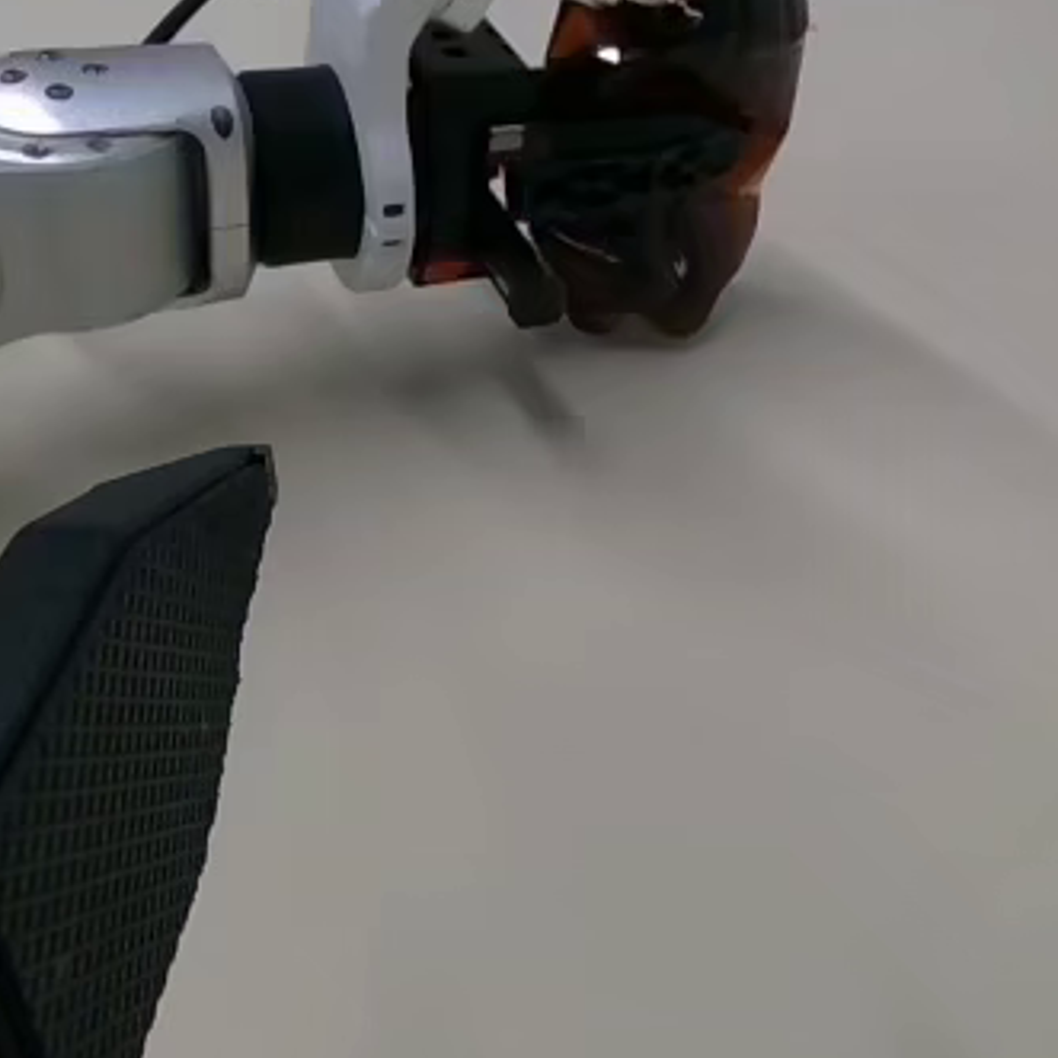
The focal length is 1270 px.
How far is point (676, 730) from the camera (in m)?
0.262
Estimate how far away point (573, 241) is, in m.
0.346
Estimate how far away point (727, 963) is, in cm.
22.2
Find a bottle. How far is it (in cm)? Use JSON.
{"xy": [682, 20], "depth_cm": 32.2}
